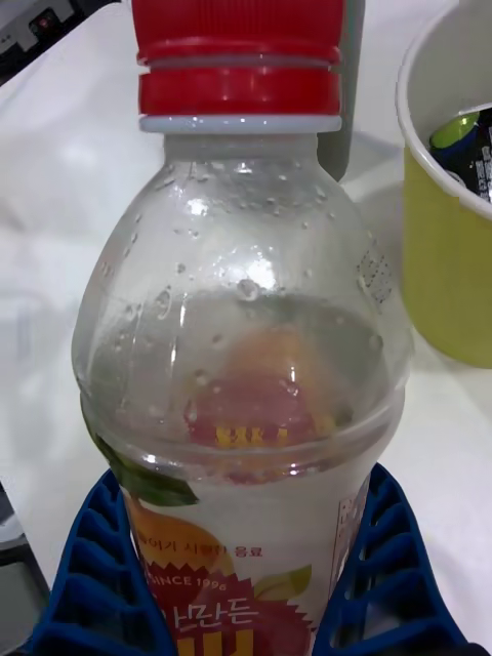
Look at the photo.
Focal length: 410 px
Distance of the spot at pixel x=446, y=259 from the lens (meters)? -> approximately 0.250 m
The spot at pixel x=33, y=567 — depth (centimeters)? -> approximately 39.7 cm
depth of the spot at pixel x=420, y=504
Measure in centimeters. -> approximately 33.7 cm
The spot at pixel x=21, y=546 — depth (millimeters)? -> approximately 407 mm
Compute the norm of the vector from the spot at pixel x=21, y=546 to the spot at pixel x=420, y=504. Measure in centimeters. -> approximately 39.1 cm
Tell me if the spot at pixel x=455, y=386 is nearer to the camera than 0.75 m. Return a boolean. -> true
